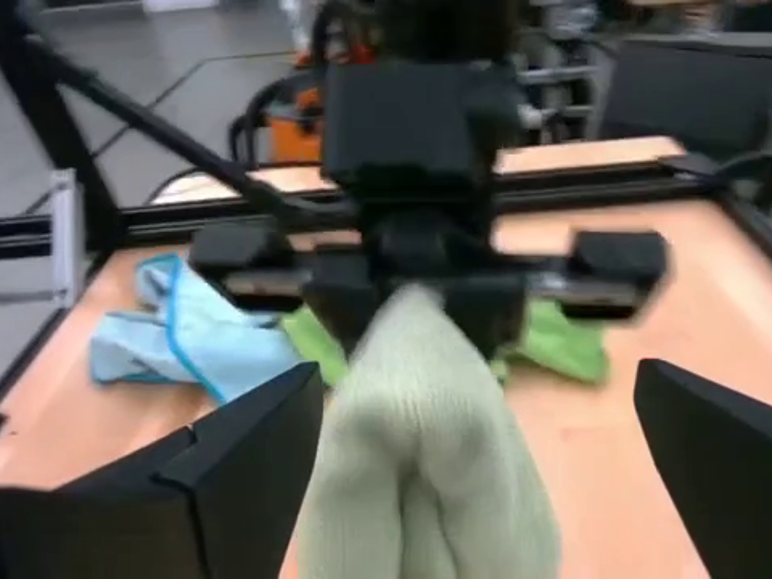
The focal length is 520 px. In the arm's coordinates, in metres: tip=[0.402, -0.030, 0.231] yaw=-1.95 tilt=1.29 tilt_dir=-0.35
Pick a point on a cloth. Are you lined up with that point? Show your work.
Cloth: pixel (428, 507)
Where the gripper would land if lowered vertically: (483, 494)
Offset right in the image ≈ -0.015 m
Offset up in the image ≈ 0.002 m
Image right, in the arm's axes = (cos(yaw), sin(yaw)) = (cos(-1.95), sin(-1.95)) = (-0.370, -0.929)
Image up, in the arm's axes = (-sin(yaw), cos(yaw)) = (0.929, -0.370)
Move = offset right * image right + offset up * image up = -0.015 * (-0.370, -0.929) + 0.002 * (0.929, -0.370) = (0.007, 0.013) m
Target = tip + move = (0.402, -0.030) + (0.007, 0.013) = (0.409, -0.017) m
Length of the move = sqrt(0.007^2 + 0.013^2) = 0.015 m
Lined up (within 0.02 m)? 0.015 < 0.02, so yes
